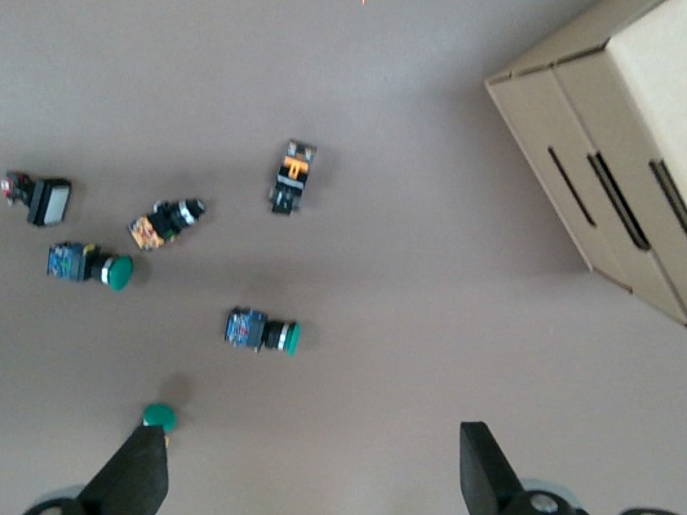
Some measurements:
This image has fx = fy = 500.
Could you estimate how far the point at x=545, y=506 is from the camera?
about 0.103 m
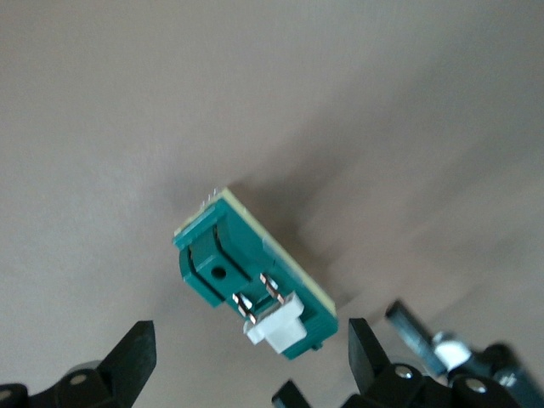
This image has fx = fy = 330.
Could you estimate how far the point at x=224, y=155 is from the camera?
about 0.211 m
